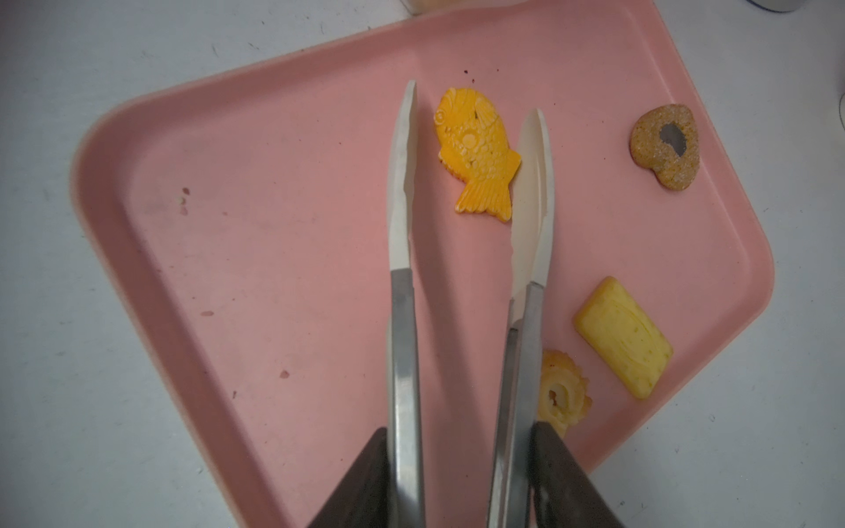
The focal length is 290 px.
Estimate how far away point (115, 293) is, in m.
0.115
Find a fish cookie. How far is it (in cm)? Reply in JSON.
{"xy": [475, 150], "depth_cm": 14.6}
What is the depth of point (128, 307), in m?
0.108
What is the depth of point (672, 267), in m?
0.188
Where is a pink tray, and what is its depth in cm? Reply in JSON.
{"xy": [275, 229], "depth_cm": 13.2}
